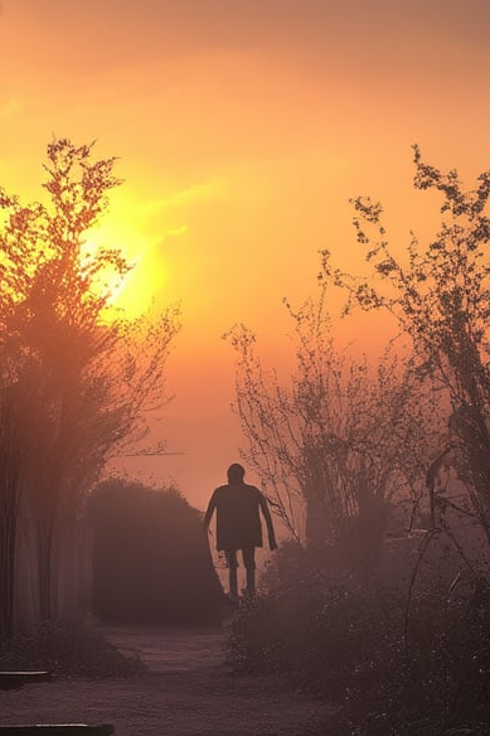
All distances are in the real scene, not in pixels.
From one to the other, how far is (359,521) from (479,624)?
324 inches

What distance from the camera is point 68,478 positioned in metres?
16.6

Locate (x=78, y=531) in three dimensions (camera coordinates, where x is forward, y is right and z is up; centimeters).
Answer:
(2008, -249, -244)

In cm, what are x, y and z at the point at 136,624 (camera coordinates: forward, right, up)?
(2075, -168, -398)

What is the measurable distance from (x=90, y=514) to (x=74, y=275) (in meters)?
7.21

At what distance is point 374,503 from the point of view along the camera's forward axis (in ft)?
50.2

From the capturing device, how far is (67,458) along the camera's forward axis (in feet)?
49.3

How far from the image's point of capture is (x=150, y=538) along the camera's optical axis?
2121 centimetres

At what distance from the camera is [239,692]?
36.6 ft

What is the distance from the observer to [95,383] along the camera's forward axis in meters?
14.9

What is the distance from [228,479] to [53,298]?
12.9 feet

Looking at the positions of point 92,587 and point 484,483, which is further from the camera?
point 92,587

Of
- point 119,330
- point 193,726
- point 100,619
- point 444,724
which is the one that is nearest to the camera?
point 444,724

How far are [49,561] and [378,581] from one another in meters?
3.70

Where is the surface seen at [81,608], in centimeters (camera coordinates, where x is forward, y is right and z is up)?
(2037, -250, -365)

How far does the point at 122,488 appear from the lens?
881 inches

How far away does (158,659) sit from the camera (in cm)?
1458

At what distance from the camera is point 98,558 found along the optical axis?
21.4 m

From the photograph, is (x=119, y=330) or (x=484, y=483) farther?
(x=119, y=330)

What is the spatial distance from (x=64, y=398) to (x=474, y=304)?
6.25 meters

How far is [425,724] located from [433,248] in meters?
3.89

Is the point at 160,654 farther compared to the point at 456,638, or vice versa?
the point at 160,654

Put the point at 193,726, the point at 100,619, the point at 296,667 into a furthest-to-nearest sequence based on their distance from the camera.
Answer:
the point at 100,619 → the point at 296,667 → the point at 193,726
